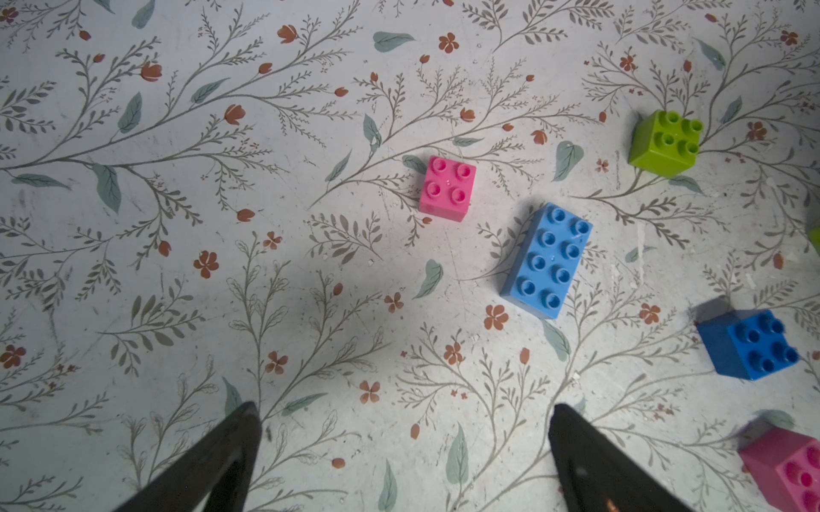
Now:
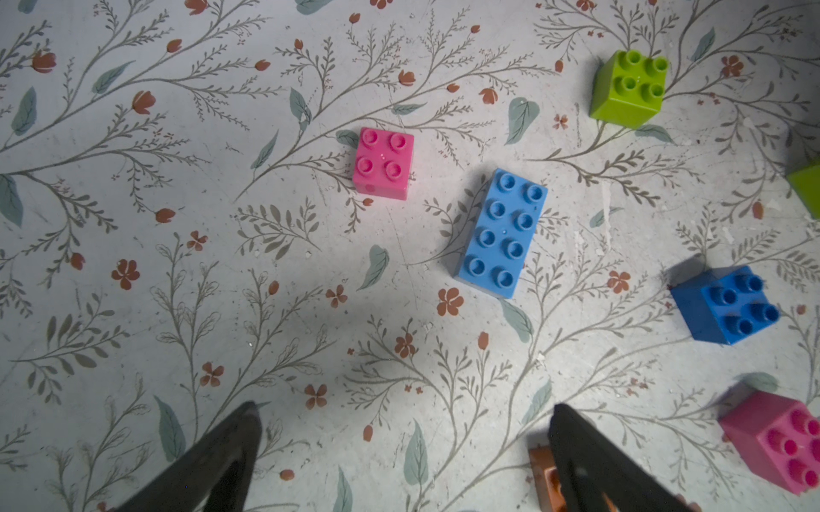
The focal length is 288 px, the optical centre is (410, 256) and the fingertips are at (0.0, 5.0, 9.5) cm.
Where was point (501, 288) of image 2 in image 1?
[548, 309]
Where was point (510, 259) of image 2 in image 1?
[558, 283]
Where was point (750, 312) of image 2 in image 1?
[771, 352]
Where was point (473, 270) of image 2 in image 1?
[524, 290]
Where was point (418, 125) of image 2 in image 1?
[475, 156]
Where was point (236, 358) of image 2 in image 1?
[299, 349]
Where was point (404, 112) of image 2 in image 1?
[463, 144]
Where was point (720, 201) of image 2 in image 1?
[744, 249]
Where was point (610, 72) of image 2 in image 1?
[651, 128]
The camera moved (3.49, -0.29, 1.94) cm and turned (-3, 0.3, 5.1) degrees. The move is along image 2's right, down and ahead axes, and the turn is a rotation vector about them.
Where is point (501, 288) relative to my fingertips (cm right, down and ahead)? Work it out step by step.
Same point in image 1: (548, 309)
Lens distortion: small
Corrected for the turn = (548, 309) rotated by (3, -0.3, -5.1) degrees = (549, 281)
Disparity in x = 549 - 501 = 48 px
Pixels from centre = 549 - 410 = 139 px
Depth = (focal length * move right - pixels from centre * move ahead) / disparity = (288 * 3.49 - 139 * 1.94) / 48 = (1005.12 - 269.66) / 48 = 735.46 / 48 = 15.3 cm
Right of the camera = (x - centre x) * depth / focal length = (501 - 410) * 15.3 / 288 = 4.8 cm
Down from the camera = (y - centre y) * depth / focal length = (288 - 256) * 15.3 / 288 = 1.7 cm
From the fingertips = (right, down, depth) - fingertips = (4.8, 1.7, 15.3) - (0.0, 5.0, 9.5) = (4.8, -3.3, 5.8) cm
Between the fingers? no
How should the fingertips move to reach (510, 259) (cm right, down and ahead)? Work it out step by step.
Same point in image 1: (558, 283)
Lens distortion: small
Corrected for the turn = (558, 283) rotated by (3, -0.3, -5.1) degrees = (557, 255)
Disparity in x = 557 - 510 = 47 px
Pixels from centre = 557 - 410 = 147 px
Depth = (focal length * move right - pixels from centre * move ahead) / disparity = (288 * 3.49 - 147 * 1.94) / 47 = (1005.12 - 285.18) / 47 = 719.94 / 47 = 15.3 cm
Right of the camera = (x - centre x) * depth / focal length = (510 - 410) * 15.3 / 288 = 5.3 cm
Down from the camera = (y - centre y) * depth / focal length = (259 - 256) * 15.3 / 288 = 0.2 cm
From the fingertips = (right, down, depth) - fingertips = (5.3, 0.2, 15.3) - (0.0, 5.0, 9.5) = (5.3, -4.8, 5.8) cm
Between the fingers? no
